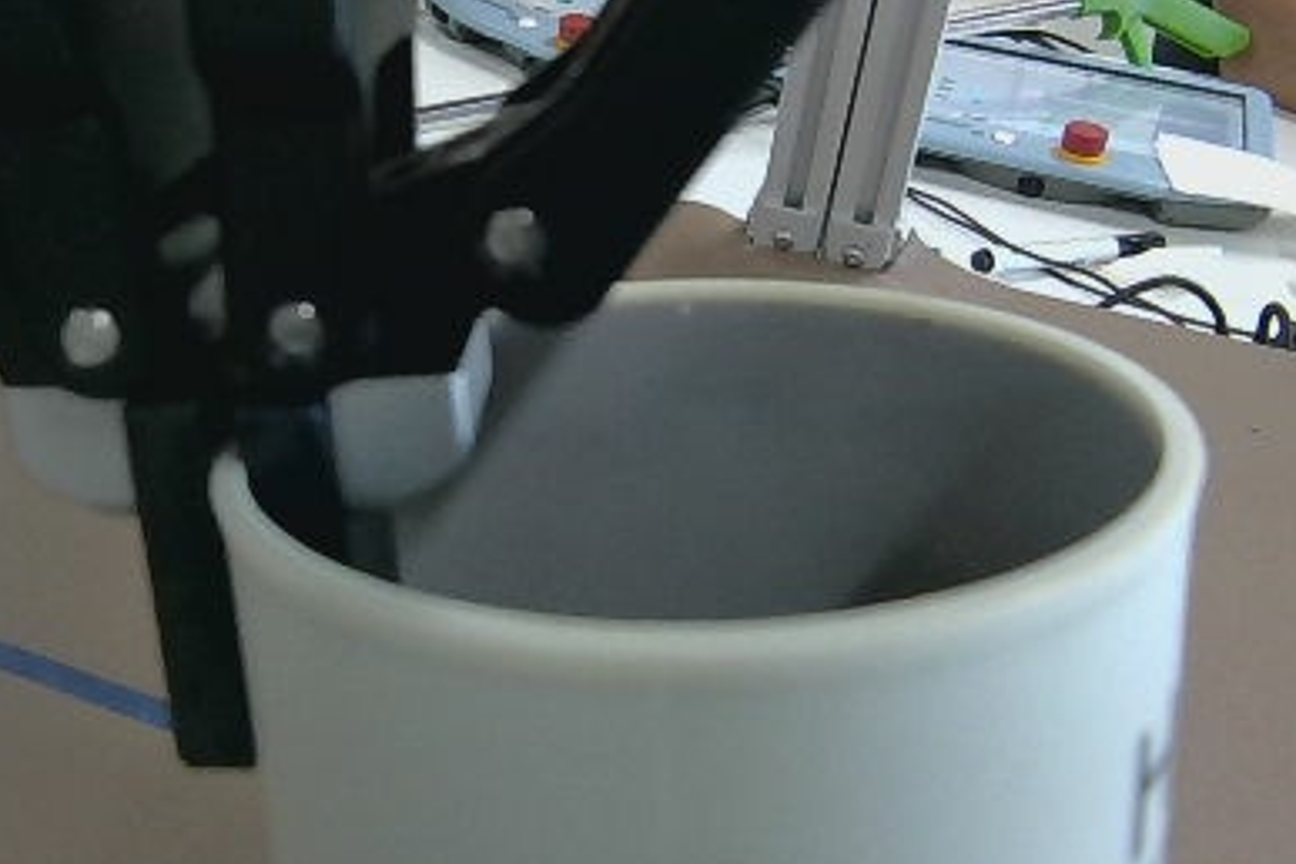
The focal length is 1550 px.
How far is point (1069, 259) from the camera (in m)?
0.948
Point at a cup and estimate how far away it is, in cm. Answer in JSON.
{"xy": [735, 761], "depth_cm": 10.9}
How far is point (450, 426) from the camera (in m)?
0.144
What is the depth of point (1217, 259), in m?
0.965
